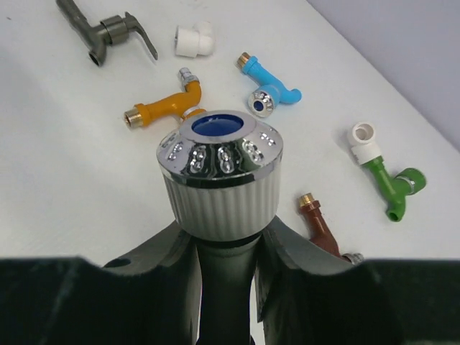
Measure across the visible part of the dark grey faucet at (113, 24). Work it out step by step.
True span ≈ 7.0 cm
Endpoints: (84, 43), (130, 14)
Apparent span = √((130 - 84)² + (43 - 14)²) = 54 px
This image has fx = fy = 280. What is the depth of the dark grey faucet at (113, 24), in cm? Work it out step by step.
Depth = focal length × true span / apparent span = 280 × 7.0 / 54 = 36.3 cm
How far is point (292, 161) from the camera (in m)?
0.393
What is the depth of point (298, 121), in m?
0.426
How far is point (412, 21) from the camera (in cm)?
47.0
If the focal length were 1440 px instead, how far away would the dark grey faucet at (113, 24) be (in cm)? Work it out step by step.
Depth = focal length × true span / apparent span = 1440 × 7.0 / 54 = 186.7 cm
